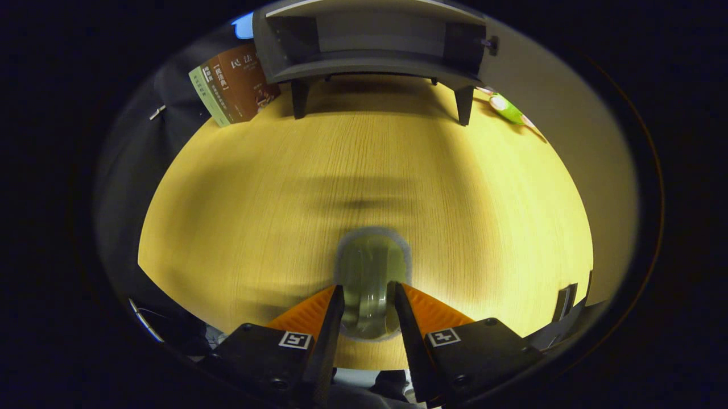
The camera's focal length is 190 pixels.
1. Estimate the camera's range to the spot at (211, 239). I need it in meters.
0.203 meters
2. which one is more distant the spot at (346, 81) or the yellow wood-grain table at (239, 198)
The spot at (346, 81)
3. Please identify which of the spot at (289, 319) and the spot at (328, 210) is nearest the camera.
The spot at (289, 319)
4. Out of the spot at (214, 195) and the spot at (439, 253), which is closer in?
The spot at (439, 253)
5. Check whether the distance from the camera to the spot at (366, 165) exceeds 0.3 meters.
No
